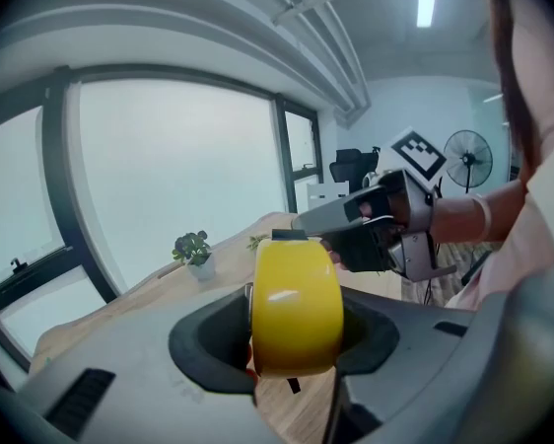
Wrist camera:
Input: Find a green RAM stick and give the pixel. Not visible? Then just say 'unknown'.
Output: unknown
Input: Give a pixel on the yellow case, and its distance along the optical axis in mm. Not visible? Then just say 'unknown'.
Output: (297, 304), 66 millimeters
